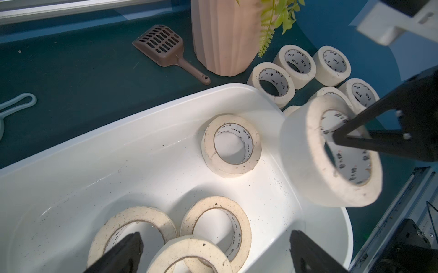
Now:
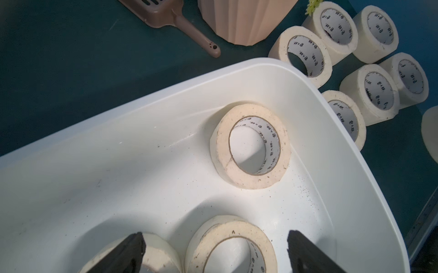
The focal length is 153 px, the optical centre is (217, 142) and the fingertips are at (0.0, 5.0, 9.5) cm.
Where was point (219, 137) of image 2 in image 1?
[206, 137]
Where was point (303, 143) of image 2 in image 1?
[272, 143]
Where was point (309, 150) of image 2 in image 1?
[277, 148]
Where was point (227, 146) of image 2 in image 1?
[212, 143]
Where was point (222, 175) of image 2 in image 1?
[209, 165]
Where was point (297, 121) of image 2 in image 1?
[266, 126]
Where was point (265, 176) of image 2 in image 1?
[241, 165]
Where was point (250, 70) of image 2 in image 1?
[225, 91]
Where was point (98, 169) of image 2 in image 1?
[120, 159]
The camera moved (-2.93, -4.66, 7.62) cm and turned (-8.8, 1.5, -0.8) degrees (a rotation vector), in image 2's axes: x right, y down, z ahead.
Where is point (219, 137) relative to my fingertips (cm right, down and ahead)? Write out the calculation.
Same point in image 1: (206, 137)
Lens distortion: small
Without the rotation = (206, 137) rotated by (8.8, -1.5, 0.8) degrees = (202, 113)
Shift in y = 113 - 137 = -24 px
Pixels from centre = 113 - 142 = -29 px
Depth = (focal length · move down - pixels from centre · move ahead) / shift = (153 · (-4.66) - (-29) · 7.62) / (-24) = (-712.98 - (-220.98)) / (-24) = -492 / (-24) = 20.5 cm
Right of the camera = (x - centre x) · depth / focal length = (219 - 217) · 20.5 / 153 = 0.3 cm
Down from the camera = (y - centre y) · depth / focal length = (137 - 142) · 20.5 / 153 = -0.7 cm
Offset = (right, down, depth) - fingertips = (0.3, -0.7, 20.5) - (0.0, 5.0, 9.5) = (0.3, -5.7, 11.0) cm
Between the fingers? no
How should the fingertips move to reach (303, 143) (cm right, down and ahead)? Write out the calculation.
Same point in image 1: (272, 143)
Lens distortion: small
Without the rotation = (272, 143) rotated by (8.8, -1.5, 0.8) degrees = (268, 120)
Shift in x = 268 - 303 = -35 px
Pixels from centre = 268 - 217 = 51 px
Depth = (focal length · move right - pixels from centre · move ahead) / shift = (153 · (-2.93) - 51 · 7.62) / (-35) = (-448.29 - 388.62) / (-35) = -836.91 / (-35) = 23.9 cm
Right of the camera = (x - centre x) · depth / focal length = (303 - 217) · 23.9 / 153 = 13.4 cm
Down from the camera = (y - centre y) · depth / focal length = (143 - 142) · 23.9 / 153 = 0.2 cm
Offset = (right, down, depth) - fingertips = (13.4, 0.2, 23.9) - (0.0, 5.0, 9.5) = (13.4, -4.8, 14.4) cm
Between the fingers? no
